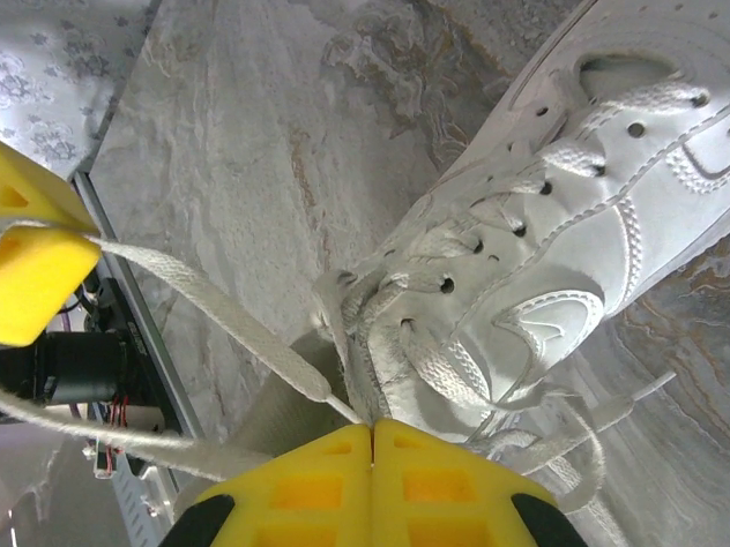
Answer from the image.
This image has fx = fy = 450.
Give me the depth of the spot at (111, 300). Give it in inches. Around 18 in.
Tell me how far into the scene the spot at (5, 377) sits, measured from the camera. Give it in inches. Around 13 in.
Taking depth into account, what's the distance between the spot at (5, 377) and the spot at (380, 272) in inches? Around 13 in.
i need the depth for the spot at (623, 359)
Give it in inches. Around 7 in.
Could you estimate how far the spot at (438, 492) is from the camera in inches? Around 3 in.
For this image, is the spot at (565, 200) less than 11 in away from the camera? Yes.
Along the viewing direction, how far away is the spot at (704, 259) in inches? Around 6 in.
